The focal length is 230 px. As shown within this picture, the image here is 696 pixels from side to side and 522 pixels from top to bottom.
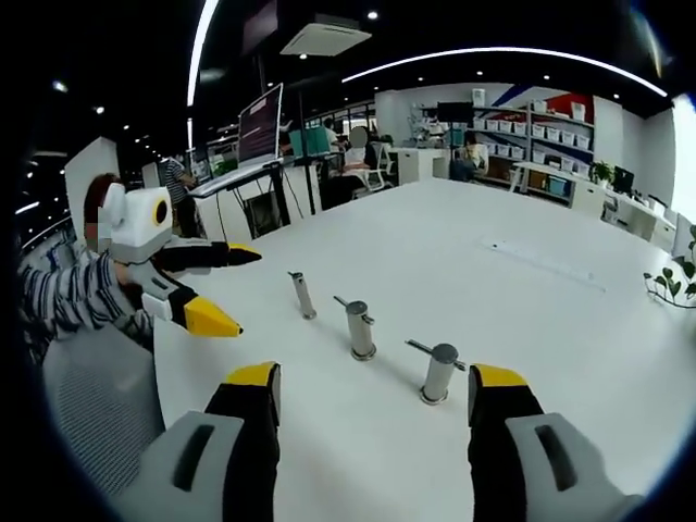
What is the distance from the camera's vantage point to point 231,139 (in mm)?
3929

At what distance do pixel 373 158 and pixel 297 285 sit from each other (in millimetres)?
2524

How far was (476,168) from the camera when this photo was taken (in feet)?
11.615

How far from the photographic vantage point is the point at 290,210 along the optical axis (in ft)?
6.721

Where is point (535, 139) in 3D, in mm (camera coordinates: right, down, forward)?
(3547, -2579, 3162)

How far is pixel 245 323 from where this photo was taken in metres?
0.279

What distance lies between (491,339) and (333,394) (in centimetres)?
17.8

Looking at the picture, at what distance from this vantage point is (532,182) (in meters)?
3.399

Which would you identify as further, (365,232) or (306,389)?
(365,232)

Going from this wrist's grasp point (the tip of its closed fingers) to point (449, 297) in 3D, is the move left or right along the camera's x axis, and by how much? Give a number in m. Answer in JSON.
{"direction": "right", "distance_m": 0.113}

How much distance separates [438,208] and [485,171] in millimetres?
3994

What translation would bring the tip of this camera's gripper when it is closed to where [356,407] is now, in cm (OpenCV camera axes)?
(-0.9, 6.3, 5.1)

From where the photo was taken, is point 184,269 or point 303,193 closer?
point 184,269

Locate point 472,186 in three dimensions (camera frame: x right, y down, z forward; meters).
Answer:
(0.474, -0.341, 0.869)

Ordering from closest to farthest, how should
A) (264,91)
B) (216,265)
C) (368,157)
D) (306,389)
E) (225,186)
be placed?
(306,389), (216,265), (225,186), (264,91), (368,157)

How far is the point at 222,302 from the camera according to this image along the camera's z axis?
1.051 feet

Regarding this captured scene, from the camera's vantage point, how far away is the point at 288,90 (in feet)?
4.659

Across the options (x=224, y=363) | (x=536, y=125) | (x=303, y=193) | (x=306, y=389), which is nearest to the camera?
(x=306, y=389)

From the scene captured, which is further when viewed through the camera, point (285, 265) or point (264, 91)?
point (264, 91)

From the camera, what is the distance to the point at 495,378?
8.0cm

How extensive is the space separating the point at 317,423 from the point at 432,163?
3832mm

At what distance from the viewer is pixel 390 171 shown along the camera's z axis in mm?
3539

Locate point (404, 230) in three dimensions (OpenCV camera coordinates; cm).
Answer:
(9.3, -7.9, 50.0)

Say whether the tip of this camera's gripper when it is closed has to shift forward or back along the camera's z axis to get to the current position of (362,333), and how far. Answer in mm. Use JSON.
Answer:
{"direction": "forward", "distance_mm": 80}

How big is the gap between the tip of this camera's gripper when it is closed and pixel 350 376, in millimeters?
93

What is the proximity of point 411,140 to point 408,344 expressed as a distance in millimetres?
5820

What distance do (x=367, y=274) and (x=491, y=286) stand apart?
192 millimetres
